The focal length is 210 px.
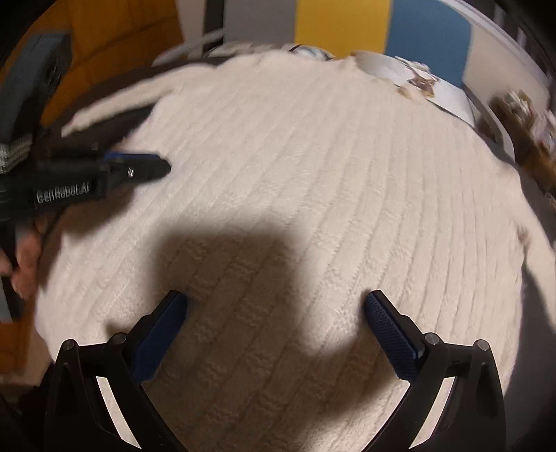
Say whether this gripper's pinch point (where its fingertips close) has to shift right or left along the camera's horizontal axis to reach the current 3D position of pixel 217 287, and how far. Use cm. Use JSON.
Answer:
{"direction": "left", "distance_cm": 3.4}

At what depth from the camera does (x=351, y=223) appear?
14.0 centimetres

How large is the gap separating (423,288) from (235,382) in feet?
0.44

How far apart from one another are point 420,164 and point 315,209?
134 mm

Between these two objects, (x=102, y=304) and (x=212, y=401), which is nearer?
(x=212, y=401)

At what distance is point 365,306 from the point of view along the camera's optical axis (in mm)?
110

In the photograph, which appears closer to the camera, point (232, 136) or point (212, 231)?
point (212, 231)

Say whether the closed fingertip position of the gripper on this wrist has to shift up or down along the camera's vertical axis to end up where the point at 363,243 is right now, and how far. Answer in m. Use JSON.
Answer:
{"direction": "up", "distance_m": 0.028}

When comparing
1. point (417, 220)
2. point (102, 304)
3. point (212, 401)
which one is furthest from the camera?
point (417, 220)

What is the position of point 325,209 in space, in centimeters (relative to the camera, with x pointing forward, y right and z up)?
(14.5, 3.6, 1.5)

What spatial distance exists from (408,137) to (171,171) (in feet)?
0.82

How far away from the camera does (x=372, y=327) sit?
98mm

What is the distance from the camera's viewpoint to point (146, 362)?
0.06 m

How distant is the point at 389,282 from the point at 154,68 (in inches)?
28.13

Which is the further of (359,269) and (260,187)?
(260,187)

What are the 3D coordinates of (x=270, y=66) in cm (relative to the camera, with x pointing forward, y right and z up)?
(26.6, -0.5, 26.3)

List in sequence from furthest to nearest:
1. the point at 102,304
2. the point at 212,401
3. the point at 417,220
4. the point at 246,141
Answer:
1. the point at 246,141
2. the point at 417,220
3. the point at 102,304
4. the point at 212,401

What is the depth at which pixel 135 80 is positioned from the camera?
0.38 meters

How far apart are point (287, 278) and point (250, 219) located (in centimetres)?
4.6

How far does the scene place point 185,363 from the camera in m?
0.10

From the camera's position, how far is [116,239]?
0.429 ft

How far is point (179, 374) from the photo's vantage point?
0.304 feet

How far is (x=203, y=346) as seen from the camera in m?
0.10

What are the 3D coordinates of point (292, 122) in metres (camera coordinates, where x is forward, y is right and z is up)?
(0.192, 0.019, 0.108)

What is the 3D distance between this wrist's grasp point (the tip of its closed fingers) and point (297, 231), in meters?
0.04

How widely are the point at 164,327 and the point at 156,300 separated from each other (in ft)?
0.12

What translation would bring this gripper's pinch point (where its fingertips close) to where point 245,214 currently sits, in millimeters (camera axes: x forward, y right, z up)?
(13, -20, 48)
